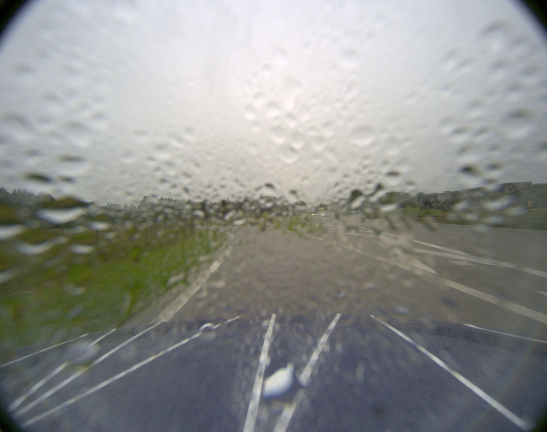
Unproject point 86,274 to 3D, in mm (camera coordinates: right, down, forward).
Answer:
(-6158, 1852, 6290)

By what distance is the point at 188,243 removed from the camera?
1381cm

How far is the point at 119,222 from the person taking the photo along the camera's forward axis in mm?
8108

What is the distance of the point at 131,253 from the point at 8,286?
13.2ft

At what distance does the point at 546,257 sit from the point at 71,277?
14.3m

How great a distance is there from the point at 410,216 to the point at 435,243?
1992 cm

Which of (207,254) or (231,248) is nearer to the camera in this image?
(207,254)

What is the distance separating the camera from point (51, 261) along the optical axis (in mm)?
6430

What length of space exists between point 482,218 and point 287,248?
16.5m

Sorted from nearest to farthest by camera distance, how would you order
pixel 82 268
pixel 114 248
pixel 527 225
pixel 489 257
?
pixel 489 257, pixel 82 268, pixel 114 248, pixel 527 225

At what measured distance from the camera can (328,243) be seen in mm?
10049

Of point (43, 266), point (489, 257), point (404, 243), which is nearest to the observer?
point (43, 266)

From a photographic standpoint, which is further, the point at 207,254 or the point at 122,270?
the point at 207,254

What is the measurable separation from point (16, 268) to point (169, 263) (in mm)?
4252

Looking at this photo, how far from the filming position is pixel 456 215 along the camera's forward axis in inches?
710

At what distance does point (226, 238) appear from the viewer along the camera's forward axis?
15600 millimetres

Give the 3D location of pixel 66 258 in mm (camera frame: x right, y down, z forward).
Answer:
(-6622, 1282, 6117)

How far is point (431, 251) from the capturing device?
712cm

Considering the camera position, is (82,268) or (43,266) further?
(82,268)

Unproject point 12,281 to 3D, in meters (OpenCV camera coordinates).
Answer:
(-6.48, 1.57, 4.75)

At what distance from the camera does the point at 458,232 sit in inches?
473

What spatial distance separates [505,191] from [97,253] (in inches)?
1362

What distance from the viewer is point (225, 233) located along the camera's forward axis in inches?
873
